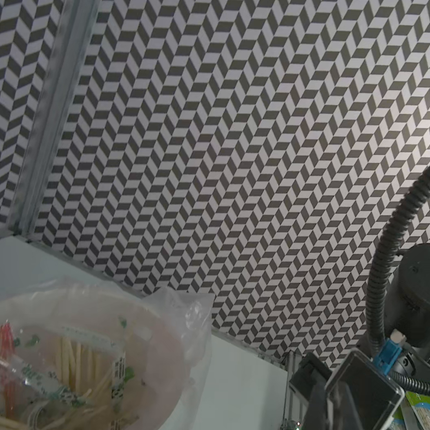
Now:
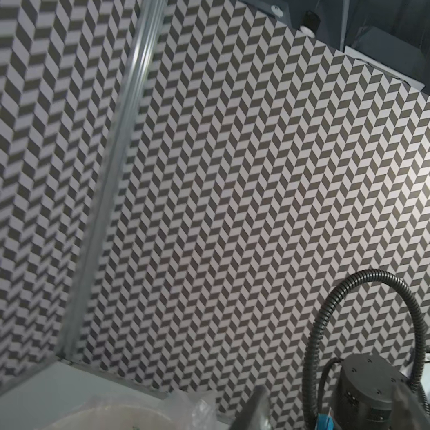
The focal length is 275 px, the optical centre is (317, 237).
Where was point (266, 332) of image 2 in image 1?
[257, 248]
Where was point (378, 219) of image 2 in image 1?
[401, 148]
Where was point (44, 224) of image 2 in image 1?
out of view
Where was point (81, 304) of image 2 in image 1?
[41, 176]
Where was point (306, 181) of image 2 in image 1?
[332, 86]
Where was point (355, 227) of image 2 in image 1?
[375, 152]
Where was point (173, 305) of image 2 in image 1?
[155, 200]
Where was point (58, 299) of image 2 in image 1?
[10, 162]
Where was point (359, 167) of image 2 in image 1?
[397, 82]
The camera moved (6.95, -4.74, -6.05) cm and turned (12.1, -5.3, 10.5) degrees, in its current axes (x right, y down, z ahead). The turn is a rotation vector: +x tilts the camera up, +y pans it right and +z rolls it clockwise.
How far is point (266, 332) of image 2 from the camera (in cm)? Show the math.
In image 1: (257, 248)
Lens distortion: small, but non-square pixels can throw off triangulation
Estimated depth ≈ 72.0 cm
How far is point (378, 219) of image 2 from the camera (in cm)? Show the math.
In image 1: (401, 148)
Lens distortion: small, but non-square pixels can throw off triangulation
Estimated depth ≈ 68.0 cm
